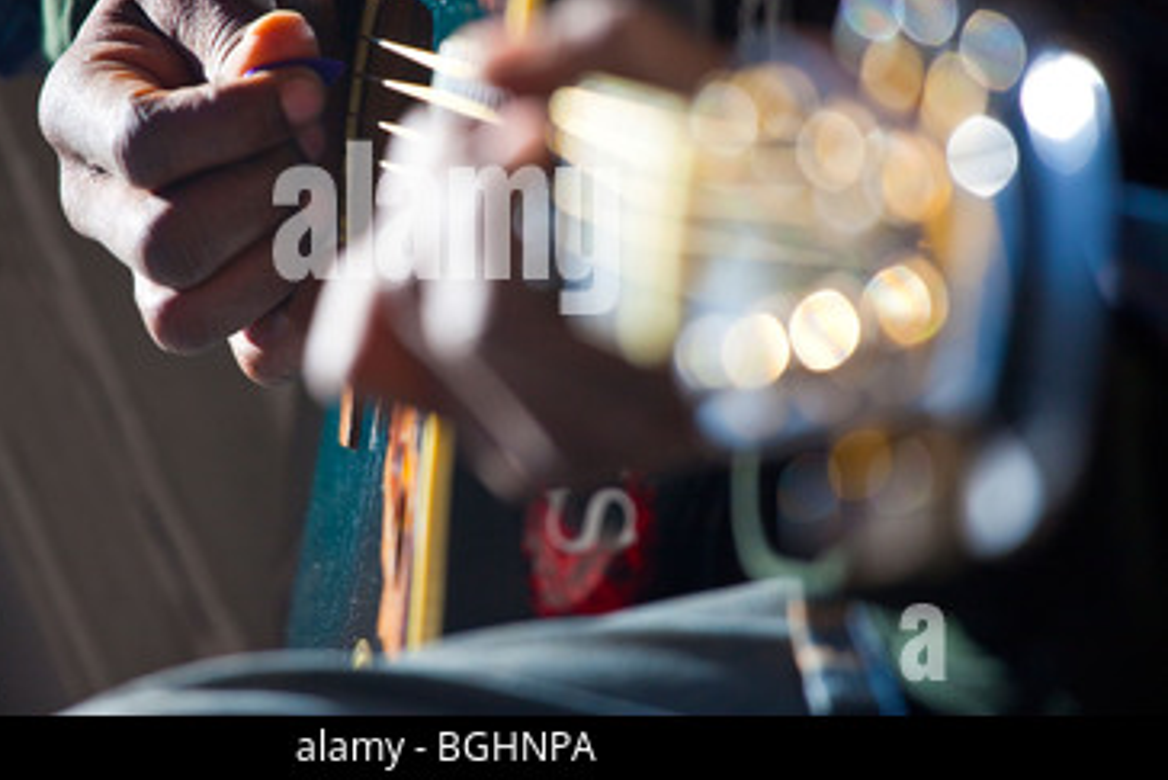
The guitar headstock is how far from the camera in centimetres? The depth is 38.7 centimetres.
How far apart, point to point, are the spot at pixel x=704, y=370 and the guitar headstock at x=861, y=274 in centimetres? approx 3.1 centimetres
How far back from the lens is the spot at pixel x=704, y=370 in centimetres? The depth is 39.2 centimetres.
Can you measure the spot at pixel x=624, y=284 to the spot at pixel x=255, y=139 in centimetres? That's roughly 15.0 centimetres.
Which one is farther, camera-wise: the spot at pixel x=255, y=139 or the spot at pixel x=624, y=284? The spot at pixel x=255, y=139 is further.
